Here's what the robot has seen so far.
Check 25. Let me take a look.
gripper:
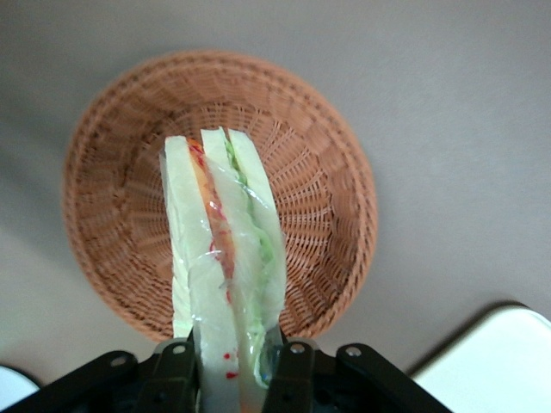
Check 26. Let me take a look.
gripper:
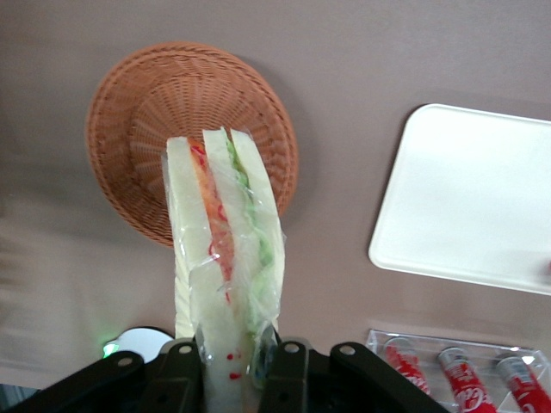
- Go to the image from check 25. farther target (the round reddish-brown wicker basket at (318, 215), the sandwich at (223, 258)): round reddish-brown wicker basket
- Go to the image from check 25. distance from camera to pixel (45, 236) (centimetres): 39.4
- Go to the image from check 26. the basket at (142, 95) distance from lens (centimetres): 46.3
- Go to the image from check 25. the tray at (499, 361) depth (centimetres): 36.5
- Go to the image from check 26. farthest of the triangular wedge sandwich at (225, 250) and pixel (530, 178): pixel (530, 178)
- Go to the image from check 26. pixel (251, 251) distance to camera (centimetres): 12.6
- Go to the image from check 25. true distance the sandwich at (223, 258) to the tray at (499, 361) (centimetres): 38.8
